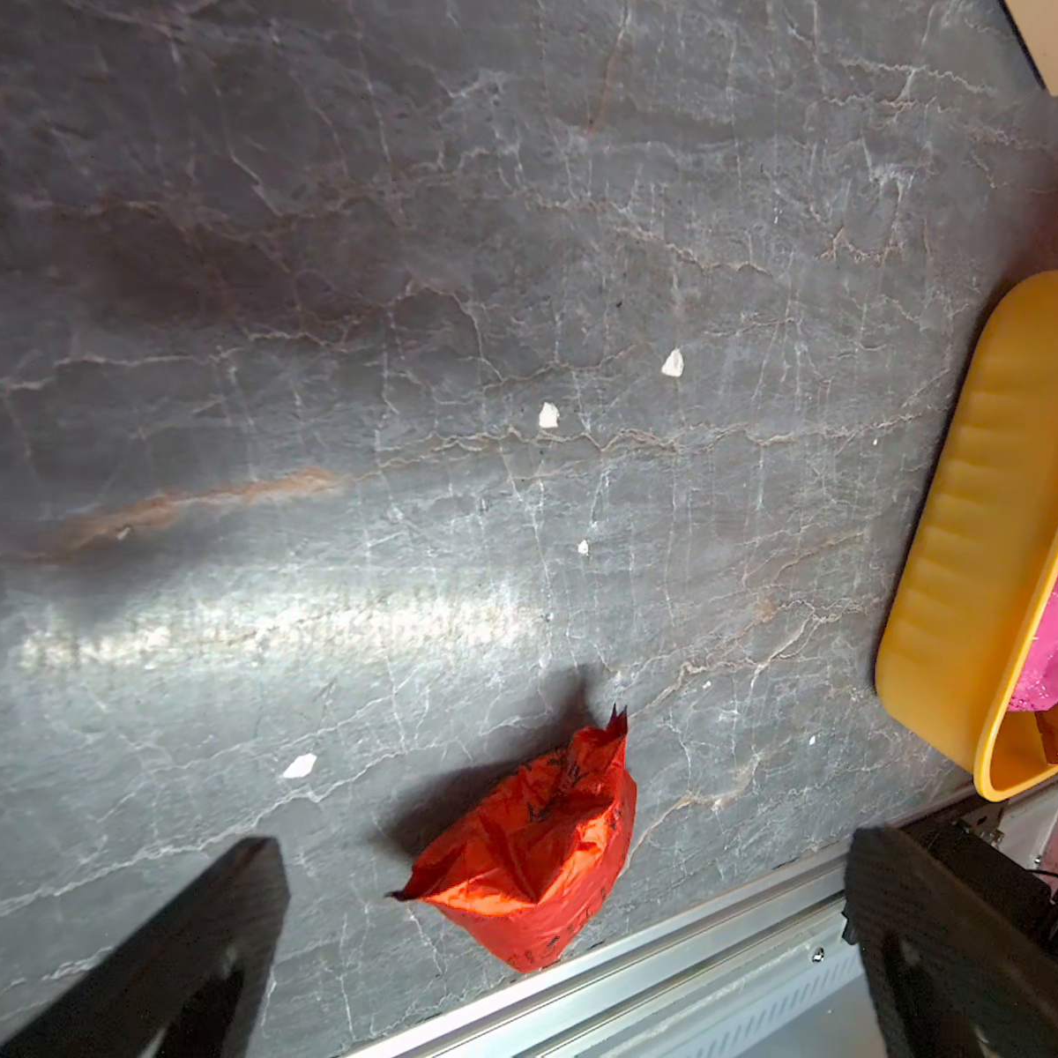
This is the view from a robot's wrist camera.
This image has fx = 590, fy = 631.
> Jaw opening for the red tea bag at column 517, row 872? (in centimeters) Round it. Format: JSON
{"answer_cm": 5}
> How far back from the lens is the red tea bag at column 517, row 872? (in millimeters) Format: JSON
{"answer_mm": 177}
